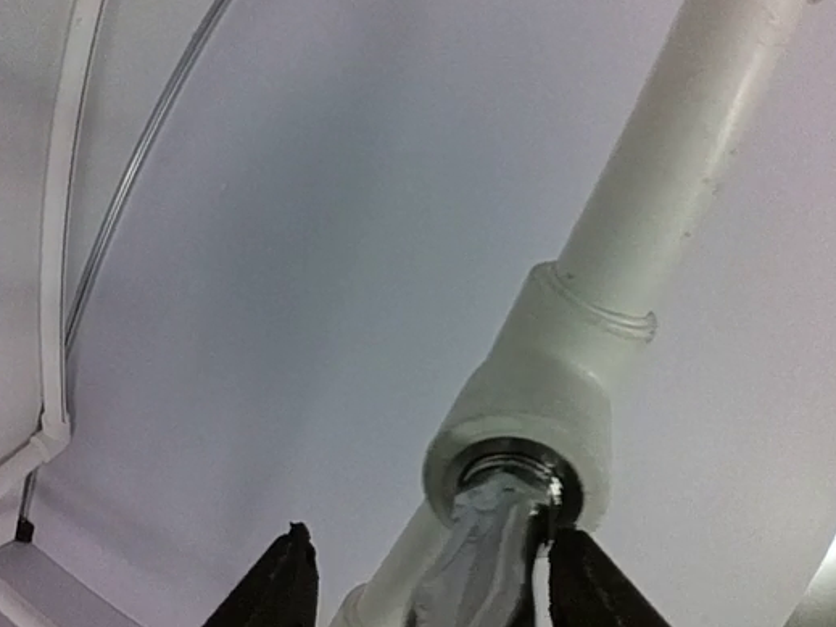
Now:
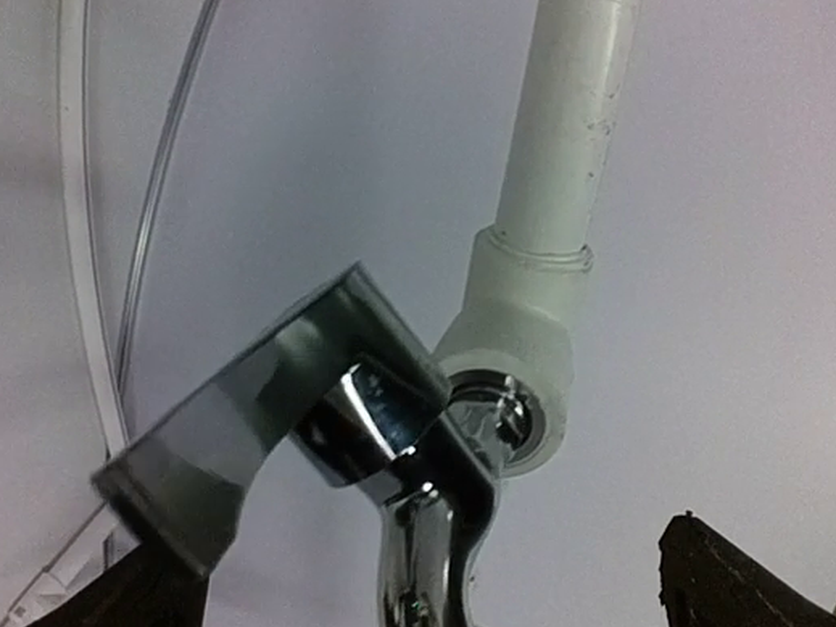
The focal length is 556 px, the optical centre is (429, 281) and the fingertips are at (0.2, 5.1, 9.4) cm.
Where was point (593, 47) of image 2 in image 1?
[729, 93]
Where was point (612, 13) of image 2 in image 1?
[756, 60]
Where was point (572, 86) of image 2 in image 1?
[696, 130]
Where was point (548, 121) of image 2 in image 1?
[658, 163]
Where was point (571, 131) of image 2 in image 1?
[680, 180]
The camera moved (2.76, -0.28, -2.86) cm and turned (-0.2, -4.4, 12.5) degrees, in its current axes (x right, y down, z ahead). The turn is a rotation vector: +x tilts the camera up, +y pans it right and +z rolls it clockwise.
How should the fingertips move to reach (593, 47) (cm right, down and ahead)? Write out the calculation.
Same point in image 1: (729, 93)
Lens distortion: too large to triangulate
Estimated depth ≈ 11.8 cm
Right of the camera ≈ 3.8 cm
Down from the camera ≈ -5.5 cm
From the fingertips = (right, down, depth) − fingertips = (3.8, -5.5, 11.8) − (0.2, 5.1, 9.4) = (3.6, -10.6, 2.4) cm
Between the fingers? no
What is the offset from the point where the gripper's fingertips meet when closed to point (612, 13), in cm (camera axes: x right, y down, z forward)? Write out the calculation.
Same point in image 1: (756, 60)
Lens distortion: too large to triangulate
Estimated depth ≈ 11.5 cm
Right of the camera ≈ 4.3 cm
Down from the camera ≈ -6.3 cm
From the fingertips = (right, down, depth) − fingertips = (4.3, -6.3, 11.5) − (0.2, 5.1, 9.4) = (4.1, -11.4, 2.1) cm
Between the fingers? no
